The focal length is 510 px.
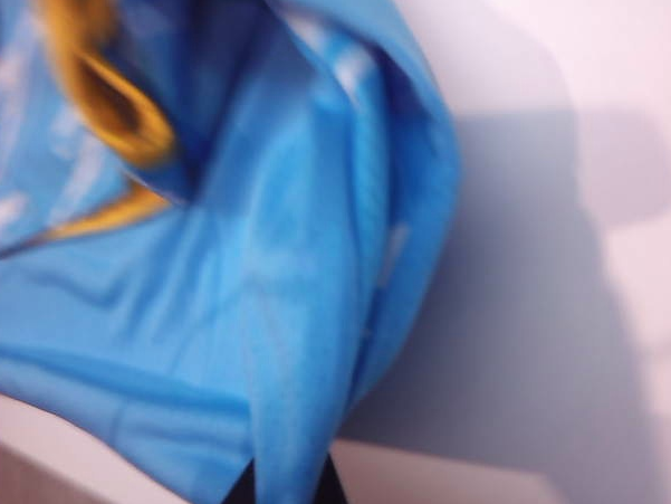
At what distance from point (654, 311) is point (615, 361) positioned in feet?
0.048

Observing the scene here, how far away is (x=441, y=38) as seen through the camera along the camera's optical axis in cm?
13.7

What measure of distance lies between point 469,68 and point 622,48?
3.5 centimetres

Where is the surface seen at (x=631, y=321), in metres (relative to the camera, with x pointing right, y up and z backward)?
(0.067, -0.016, -0.114)

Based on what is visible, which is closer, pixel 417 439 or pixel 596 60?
pixel 596 60

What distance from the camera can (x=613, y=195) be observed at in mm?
115

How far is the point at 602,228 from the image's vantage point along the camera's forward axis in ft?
0.384

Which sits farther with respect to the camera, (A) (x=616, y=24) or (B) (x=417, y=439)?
(B) (x=417, y=439)

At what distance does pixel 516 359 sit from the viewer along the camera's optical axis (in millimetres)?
130

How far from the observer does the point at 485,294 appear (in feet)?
0.441

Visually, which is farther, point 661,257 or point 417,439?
point 417,439

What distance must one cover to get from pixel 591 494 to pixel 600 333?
3.9 centimetres

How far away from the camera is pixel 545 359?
12.6 centimetres

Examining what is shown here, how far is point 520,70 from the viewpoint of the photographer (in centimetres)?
12.6

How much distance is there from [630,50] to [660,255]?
4.6cm

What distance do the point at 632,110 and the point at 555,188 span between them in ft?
0.076

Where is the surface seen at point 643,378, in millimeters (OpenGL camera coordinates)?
(70, -29, -113)

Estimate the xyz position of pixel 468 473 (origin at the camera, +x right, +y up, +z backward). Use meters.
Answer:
(0.036, -0.061, -0.139)

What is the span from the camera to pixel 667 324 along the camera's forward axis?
11.0 centimetres

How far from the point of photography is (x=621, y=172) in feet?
0.376
